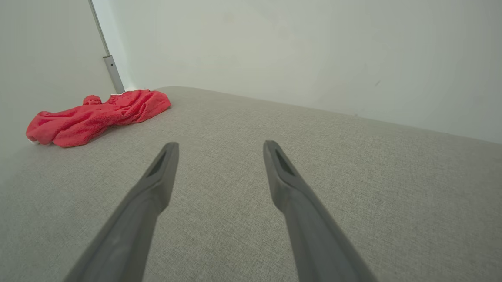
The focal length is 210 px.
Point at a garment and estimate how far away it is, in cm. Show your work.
Position in the image: (93, 117)
Edge pixels: (29, 139), (164, 94)
Apparent size = √((164 - 29)² + (139 - 94)²) = 142 px
Real size ≈ 24.4 cm
Distance = focal length × real size / apparent size = 210 × 24.4 / 142 = 36.1 cm
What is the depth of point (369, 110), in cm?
50.2
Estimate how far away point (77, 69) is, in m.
0.971
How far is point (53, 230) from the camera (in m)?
0.216
